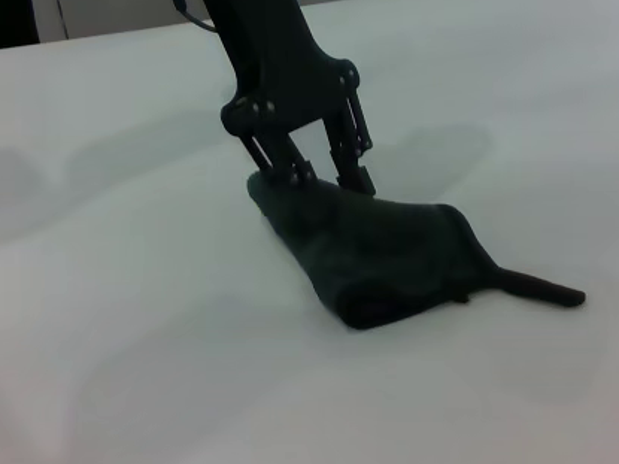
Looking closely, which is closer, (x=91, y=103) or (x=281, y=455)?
(x=281, y=455)

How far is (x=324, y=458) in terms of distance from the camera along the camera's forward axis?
386 millimetres

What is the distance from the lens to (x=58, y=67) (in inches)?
28.17

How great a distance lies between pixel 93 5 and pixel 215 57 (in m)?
1.151

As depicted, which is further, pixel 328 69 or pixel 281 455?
pixel 328 69

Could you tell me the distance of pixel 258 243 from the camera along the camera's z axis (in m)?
0.510

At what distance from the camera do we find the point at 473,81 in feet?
2.137

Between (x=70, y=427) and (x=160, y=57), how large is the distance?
0.385 m

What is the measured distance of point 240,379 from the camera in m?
0.426

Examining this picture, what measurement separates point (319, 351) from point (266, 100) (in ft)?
0.412

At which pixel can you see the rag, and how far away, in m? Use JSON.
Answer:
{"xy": [398, 254], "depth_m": 0.459}

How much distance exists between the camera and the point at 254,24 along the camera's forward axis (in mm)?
440

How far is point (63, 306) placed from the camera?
1.564ft

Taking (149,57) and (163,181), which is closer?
(163,181)

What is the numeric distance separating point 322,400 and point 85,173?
0.255 m

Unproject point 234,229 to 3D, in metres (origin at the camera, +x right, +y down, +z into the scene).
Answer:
(-0.043, -0.002, 0.524)

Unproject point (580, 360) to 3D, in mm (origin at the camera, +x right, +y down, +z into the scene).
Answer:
(126, 59, 423)

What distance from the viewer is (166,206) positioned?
547 millimetres
